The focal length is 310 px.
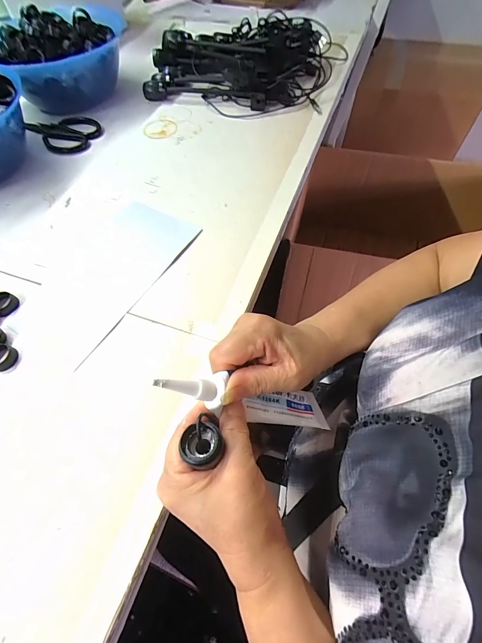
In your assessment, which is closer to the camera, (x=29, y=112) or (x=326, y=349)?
(x=326, y=349)

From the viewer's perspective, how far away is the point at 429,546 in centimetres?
15.1

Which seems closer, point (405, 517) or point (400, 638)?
point (400, 638)

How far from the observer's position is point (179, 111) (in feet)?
1.860

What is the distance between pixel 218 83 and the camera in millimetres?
568

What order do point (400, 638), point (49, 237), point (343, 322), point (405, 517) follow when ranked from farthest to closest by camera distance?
point (49, 237)
point (343, 322)
point (405, 517)
point (400, 638)

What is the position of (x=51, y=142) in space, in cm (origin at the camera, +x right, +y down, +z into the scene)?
(-32.0, -29.8, 52.4)

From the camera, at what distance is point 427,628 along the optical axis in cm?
13.3

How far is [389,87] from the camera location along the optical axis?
1.172 metres

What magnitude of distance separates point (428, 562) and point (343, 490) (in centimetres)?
7.6

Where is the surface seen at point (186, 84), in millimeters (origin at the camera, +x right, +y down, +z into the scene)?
(-100, -427, 582)

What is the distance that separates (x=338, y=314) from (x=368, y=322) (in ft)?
0.095

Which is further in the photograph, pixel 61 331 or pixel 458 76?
pixel 458 76

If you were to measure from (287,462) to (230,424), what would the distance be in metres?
0.145

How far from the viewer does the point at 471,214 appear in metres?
1.031

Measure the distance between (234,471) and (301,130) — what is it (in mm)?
543

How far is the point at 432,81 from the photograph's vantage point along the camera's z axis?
1161 millimetres

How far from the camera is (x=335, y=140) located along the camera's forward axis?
1019 millimetres

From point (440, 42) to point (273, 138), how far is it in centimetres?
133.7

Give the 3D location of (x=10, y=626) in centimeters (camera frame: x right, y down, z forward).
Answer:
(-17.1, 22.7, 20.7)

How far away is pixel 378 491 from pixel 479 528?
56 millimetres

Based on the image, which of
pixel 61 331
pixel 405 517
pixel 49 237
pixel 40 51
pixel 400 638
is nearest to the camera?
pixel 400 638

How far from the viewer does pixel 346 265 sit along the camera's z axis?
77.8 centimetres
